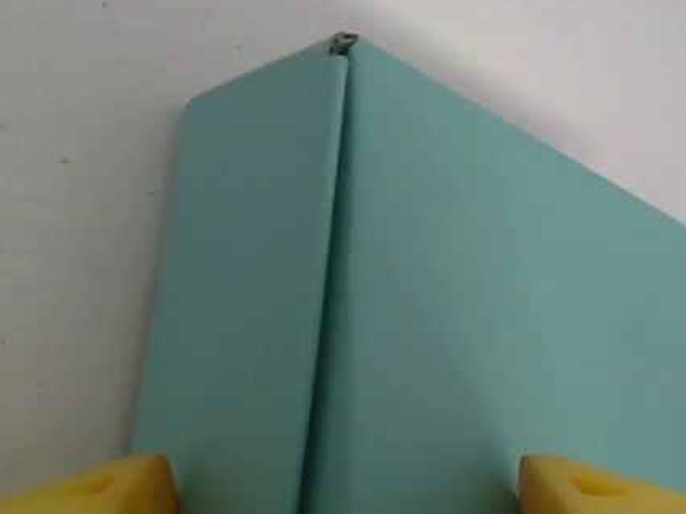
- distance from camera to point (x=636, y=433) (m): 0.130
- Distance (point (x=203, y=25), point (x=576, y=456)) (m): 0.103
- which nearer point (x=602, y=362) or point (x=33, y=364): point (x=33, y=364)
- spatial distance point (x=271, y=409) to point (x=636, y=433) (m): 0.086
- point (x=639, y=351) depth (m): 0.139
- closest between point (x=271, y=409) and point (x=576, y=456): point (x=271, y=409)
